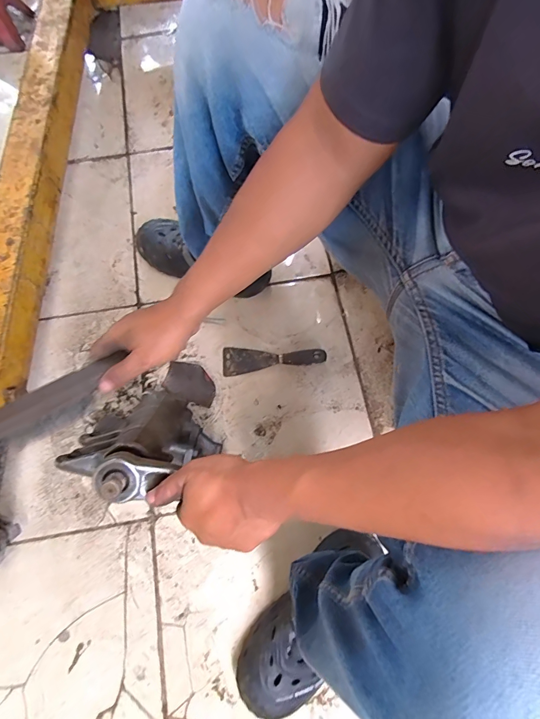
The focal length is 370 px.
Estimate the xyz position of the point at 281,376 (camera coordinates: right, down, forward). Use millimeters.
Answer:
(22, 32, 698)

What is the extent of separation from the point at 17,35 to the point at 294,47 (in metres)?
1.096

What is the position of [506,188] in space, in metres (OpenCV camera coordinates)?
(0.157, -0.114, 0.244)

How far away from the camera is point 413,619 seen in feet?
0.700

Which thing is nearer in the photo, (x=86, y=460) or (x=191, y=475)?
(x=191, y=475)

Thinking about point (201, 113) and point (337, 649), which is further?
point (201, 113)

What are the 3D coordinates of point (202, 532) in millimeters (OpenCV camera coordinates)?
(-64, 164, 345)

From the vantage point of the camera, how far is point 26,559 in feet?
1.948

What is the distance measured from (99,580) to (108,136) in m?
0.961

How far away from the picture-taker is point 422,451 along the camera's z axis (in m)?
0.224

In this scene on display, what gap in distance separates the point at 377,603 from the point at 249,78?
46.1 centimetres

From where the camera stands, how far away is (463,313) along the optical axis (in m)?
0.346

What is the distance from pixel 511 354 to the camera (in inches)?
12.00

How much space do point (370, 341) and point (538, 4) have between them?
57.3 cm

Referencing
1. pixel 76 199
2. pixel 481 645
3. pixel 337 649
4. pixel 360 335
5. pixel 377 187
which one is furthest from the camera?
pixel 76 199

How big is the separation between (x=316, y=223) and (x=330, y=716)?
687mm

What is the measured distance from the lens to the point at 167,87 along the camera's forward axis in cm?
94.3

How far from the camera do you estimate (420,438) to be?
9.22 inches

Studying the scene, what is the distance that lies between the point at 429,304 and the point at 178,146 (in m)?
0.395

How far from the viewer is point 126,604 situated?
0.578 meters

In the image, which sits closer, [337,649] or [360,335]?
[337,649]

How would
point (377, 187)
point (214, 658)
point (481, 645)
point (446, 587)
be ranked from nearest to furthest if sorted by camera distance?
point (481, 645) → point (446, 587) → point (377, 187) → point (214, 658)

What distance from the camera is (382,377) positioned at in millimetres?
698
